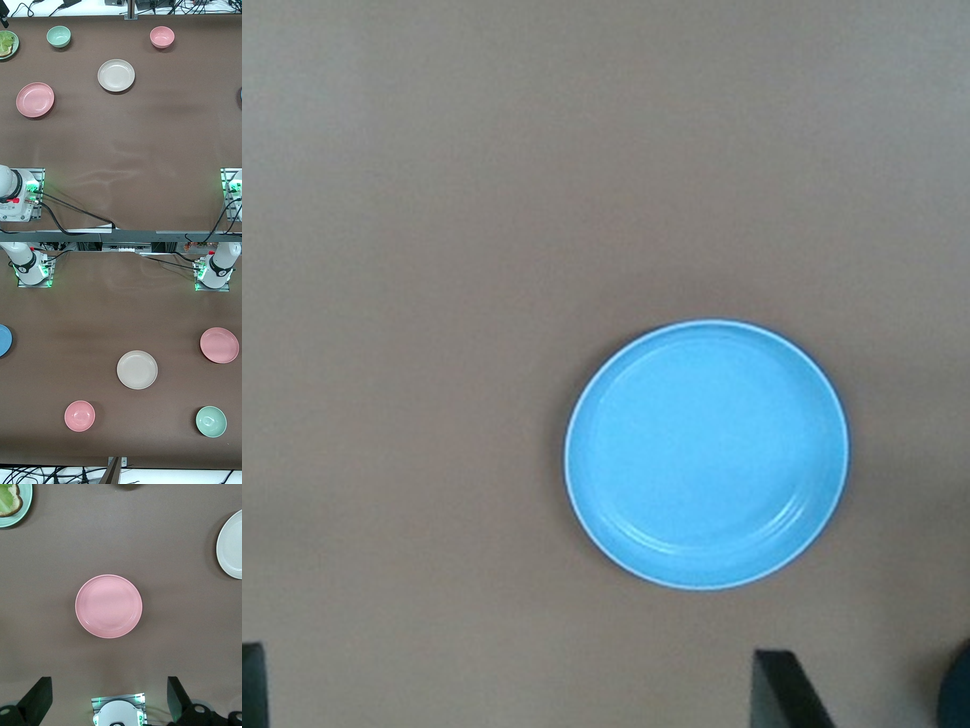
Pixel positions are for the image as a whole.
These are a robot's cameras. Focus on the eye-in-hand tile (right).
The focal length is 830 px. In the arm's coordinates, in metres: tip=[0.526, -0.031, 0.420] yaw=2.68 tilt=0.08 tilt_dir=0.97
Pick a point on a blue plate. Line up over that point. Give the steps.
Blue plate: pixel (709, 455)
Spot straight below the gripper: (556, 335)
Offset right in the image ~ 0.109 m
Offset up in the image ~ -0.087 m
Image right, in the arm's axes = (cos(yaw), sin(yaw)) = (cos(2.68), sin(2.68)) = (-0.895, 0.445)
Image up, in the arm's axes = (-sin(yaw), cos(yaw)) = (-0.445, -0.895)
Move = offset right * image right + offset up * image up = 0.109 * (-0.895, 0.445) + (-0.087) * (-0.445, -0.895) = (-0.059, 0.126) m
Goal = tip + move = (0.526, -0.031) + (-0.059, 0.126) = (0.467, 0.095) m
Length of the move = sqrt((-0.059)**2 + 0.126**2) = 0.139 m
Lined up before moving (within 0.02 m)? 0.139 >= 0.02, so no
